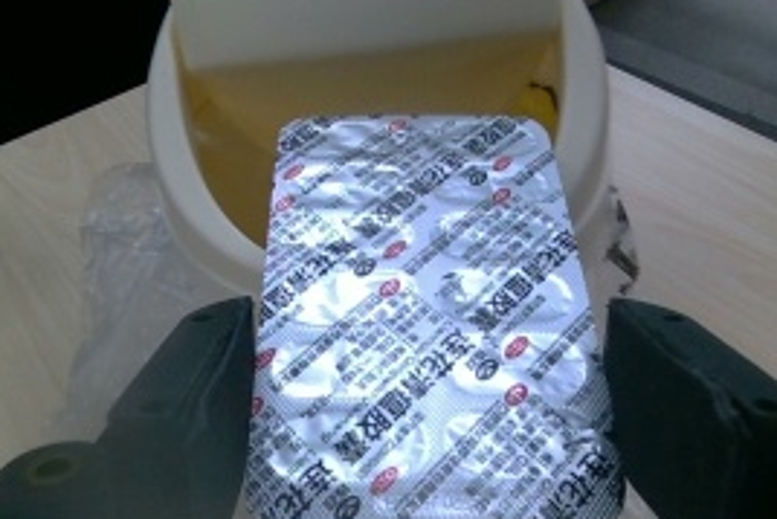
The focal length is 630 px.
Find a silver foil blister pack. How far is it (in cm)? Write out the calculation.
Position in the image: (430, 421)
Opposite edges: (259, 321), (592, 321)
Size in pixels = 592 - 259 = 333 px
Actual size ≈ 4.9 cm
Distance = focal length * actual size / size in pixels = 630 * 4.9 / 333 = 9.3 cm
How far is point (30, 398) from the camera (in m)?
0.306
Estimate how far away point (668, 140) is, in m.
0.393
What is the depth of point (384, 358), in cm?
8.9
